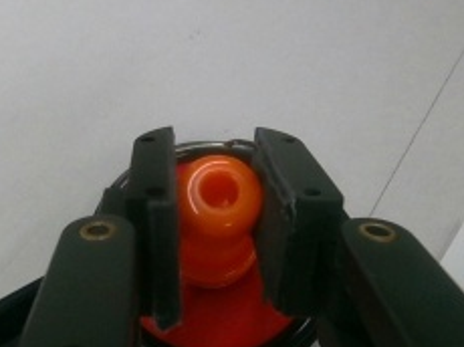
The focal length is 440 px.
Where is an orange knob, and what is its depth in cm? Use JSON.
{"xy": [216, 182], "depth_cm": 10.0}
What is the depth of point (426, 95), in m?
0.155
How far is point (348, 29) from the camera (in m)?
0.168
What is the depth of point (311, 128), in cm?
14.8
